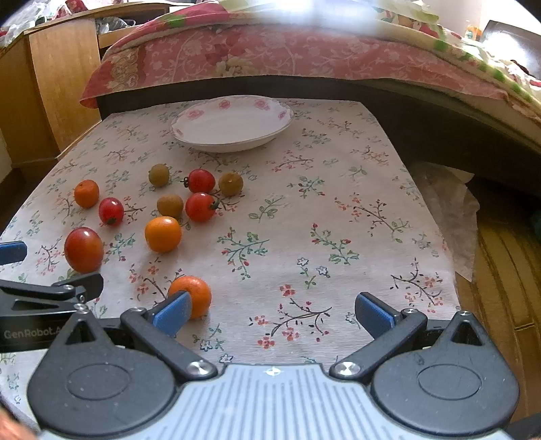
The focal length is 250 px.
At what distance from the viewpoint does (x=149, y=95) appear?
1.447ft

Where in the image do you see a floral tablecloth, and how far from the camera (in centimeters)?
(338, 203), 26.0 centimeters

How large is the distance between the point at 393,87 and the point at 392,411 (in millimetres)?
546

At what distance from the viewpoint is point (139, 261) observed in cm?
21.0

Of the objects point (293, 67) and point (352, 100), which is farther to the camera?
point (352, 100)

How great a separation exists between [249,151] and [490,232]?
82.0cm

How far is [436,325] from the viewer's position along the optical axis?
0.252 ft

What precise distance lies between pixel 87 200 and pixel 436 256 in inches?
15.62

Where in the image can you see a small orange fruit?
(193, 294)

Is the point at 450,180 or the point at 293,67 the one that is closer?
the point at 293,67

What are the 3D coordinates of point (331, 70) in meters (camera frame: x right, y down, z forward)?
(0.111, -0.312, 0.395)

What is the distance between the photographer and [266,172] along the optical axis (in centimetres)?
29.6

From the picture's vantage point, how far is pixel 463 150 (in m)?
0.471

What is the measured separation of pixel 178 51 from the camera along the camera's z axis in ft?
1.274

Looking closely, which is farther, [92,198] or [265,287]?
[92,198]

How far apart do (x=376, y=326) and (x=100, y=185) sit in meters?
0.357

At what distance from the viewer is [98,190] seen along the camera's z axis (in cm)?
25.9

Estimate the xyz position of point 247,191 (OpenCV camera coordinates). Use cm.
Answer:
(-2.9, -4.8, 27.3)

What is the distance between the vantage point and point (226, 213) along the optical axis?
25.1 centimetres
